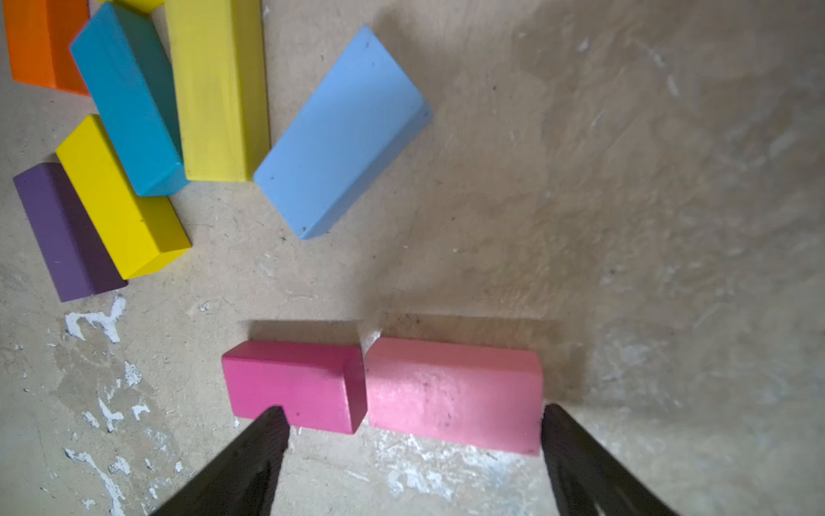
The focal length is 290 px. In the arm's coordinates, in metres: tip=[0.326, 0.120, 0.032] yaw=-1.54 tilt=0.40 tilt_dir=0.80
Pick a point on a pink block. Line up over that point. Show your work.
Pink block: pixel (451, 392)
Spot straight below the gripper: (416, 412)
Error right in the picture ~ 0.012 m
Error up in the picture ~ 0.010 m
Picture right, in the arm's axes = (cos(yaw), sin(yaw)) = (cos(-1.54), sin(-1.54)) = (0.031, -1.000)
Picture up, in the arm's axes = (-sin(yaw), cos(yaw)) = (1.000, 0.031)
Move = error right * picture right + error up * picture up = 0.012 * (0.031, -1.000) + 0.010 * (1.000, 0.031) = (0.010, -0.012) m
Goal = tip + move = (0.326, 0.120) + (0.010, -0.012) = (0.336, 0.108) m
Distance to move = sqrt(0.010**2 + (-0.012)**2) = 0.016 m
Lined up before moving (within 0.02 m)? 0.016 < 0.02, so yes
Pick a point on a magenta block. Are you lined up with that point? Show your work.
Magenta block: pixel (294, 383)
Spot straight below the gripper: (416, 412)
Error right in the picture ~ -0.050 m
Error up in the picture ~ 0.000 m
Picture right, in the arm's axes = (cos(yaw), sin(yaw)) = (cos(-1.54), sin(-1.54)) = (0.031, -1.000)
Picture up, in the arm's axes = (-sin(yaw), cos(yaw)) = (1.000, 0.031)
Move = error right * picture right + error up * picture up = -0.050 * (0.031, -1.000) + 0.000 * (1.000, 0.031) = (-0.002, 0.050) m
Goal = tip + move = (0.326, 0.120) + (-0.002, 0.050) = (0.324, 0.170) m
Distance to move = sqrt((-0.002)**2 + 0.050**2) = 0.050 m
Lined up (within 0.02 m)? 0.050 >= 0.02, so no
